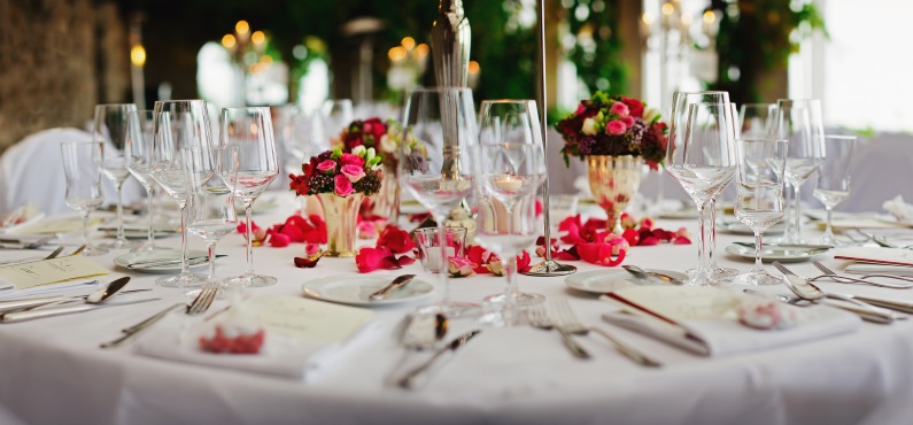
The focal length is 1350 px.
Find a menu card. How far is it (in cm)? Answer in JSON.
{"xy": [303, 317], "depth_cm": 129.3}
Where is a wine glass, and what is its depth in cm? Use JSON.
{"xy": [439, 163], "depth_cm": 138.7}
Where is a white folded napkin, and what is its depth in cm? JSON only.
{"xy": [736, 331], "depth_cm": 123.4}
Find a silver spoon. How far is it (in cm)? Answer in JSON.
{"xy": [820, 294], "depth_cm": 137.9}
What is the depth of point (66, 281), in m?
1.488
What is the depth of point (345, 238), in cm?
171.6
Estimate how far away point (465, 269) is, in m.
1.530
